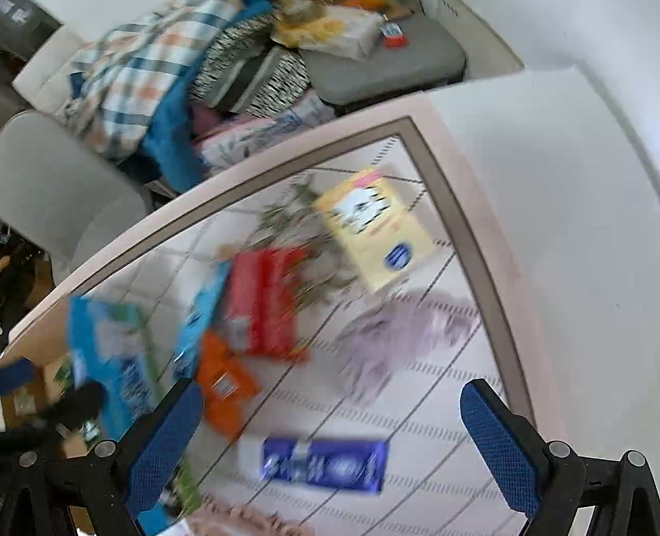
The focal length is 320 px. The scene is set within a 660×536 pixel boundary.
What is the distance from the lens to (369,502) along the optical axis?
0.793ft

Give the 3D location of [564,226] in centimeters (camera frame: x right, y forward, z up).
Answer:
(23.4, 25.3, 4.6)

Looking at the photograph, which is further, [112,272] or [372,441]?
[112,272]

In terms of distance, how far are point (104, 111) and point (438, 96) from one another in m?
0.765

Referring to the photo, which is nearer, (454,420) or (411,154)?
(454,420)

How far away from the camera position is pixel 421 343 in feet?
0.785

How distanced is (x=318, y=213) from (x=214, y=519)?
0.368 m

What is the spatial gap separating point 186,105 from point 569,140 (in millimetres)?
772

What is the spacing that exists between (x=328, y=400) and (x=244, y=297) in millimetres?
120

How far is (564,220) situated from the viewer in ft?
0.834

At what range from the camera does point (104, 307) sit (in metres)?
0.262

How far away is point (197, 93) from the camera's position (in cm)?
65.3

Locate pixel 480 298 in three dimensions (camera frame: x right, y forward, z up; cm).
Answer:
(13.4, 26.0, -2.5)

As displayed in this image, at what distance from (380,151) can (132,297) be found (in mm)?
332

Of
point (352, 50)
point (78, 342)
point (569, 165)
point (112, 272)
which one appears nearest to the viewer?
point (78, 342)

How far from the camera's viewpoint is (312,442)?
0.256 metres

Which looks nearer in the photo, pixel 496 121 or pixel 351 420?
pixel 351 420

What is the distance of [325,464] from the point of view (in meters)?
0.246

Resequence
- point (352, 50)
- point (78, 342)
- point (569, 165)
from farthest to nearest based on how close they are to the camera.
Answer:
point (352, 50)
point (569, 165)
point (78, 342)

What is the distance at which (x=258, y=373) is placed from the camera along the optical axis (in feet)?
0.942

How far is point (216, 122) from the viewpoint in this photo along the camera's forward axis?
31.69 inches

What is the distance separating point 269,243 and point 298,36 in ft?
2.186

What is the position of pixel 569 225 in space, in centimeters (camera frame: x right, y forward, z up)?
(24.1, 25.2, 4.8)
